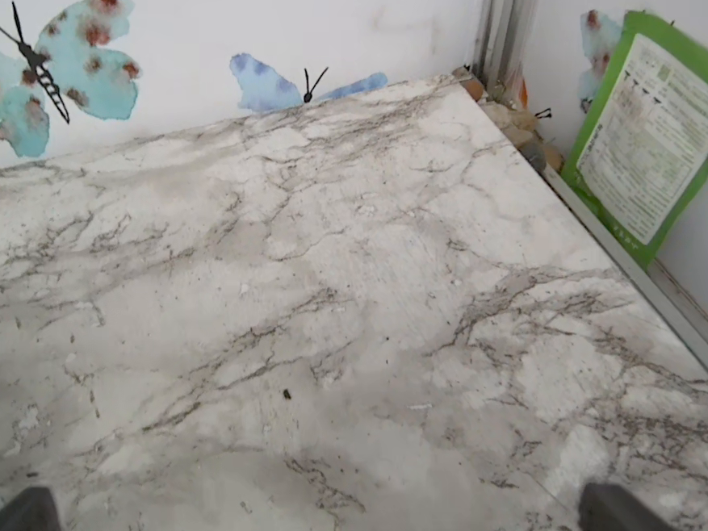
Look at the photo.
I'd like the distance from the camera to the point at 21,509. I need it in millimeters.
87 millimeters
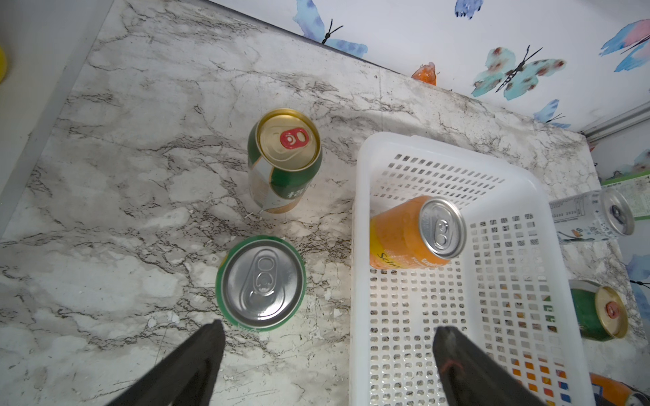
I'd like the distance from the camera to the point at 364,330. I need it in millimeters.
175 millimeters
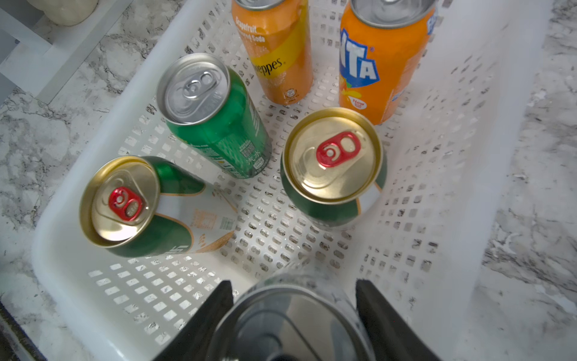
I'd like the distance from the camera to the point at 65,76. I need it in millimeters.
338 millimeters
